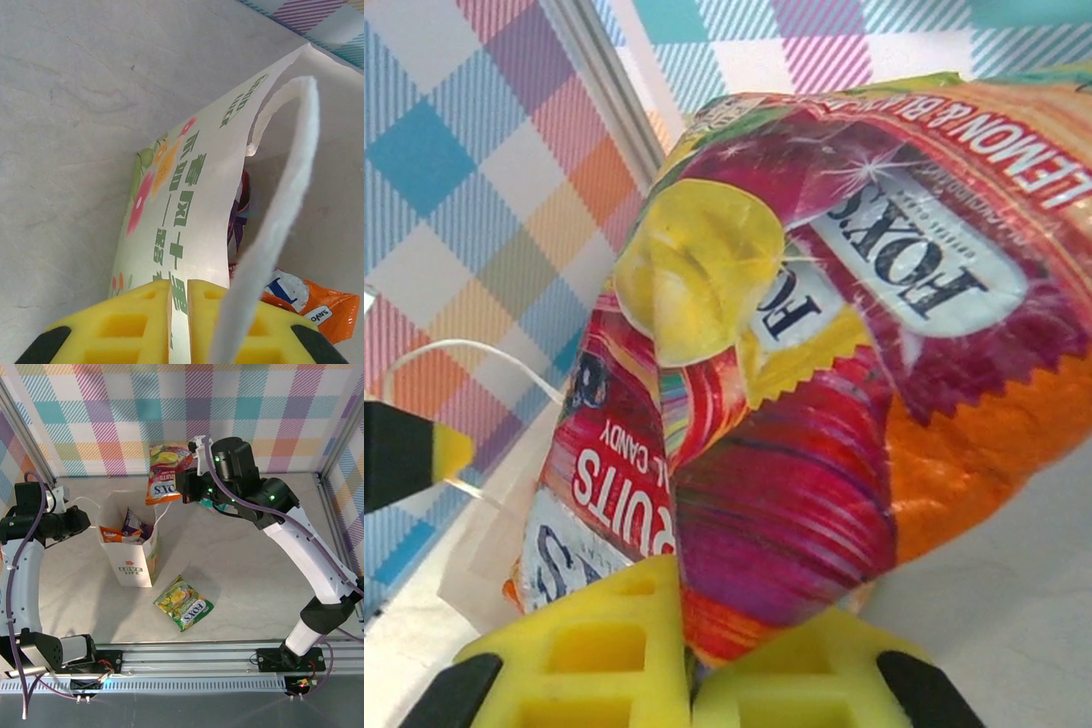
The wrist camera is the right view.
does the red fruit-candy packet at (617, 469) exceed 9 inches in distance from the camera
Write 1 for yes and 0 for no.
0
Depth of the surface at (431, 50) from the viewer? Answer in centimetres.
~56.8 centimetres
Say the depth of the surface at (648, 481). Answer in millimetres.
~105 millimetres
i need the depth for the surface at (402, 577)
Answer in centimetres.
~71.6 centimetres
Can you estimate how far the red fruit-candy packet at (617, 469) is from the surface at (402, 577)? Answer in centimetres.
~76.2 centimetres
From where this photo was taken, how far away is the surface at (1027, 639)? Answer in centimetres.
~44.5 centimetres
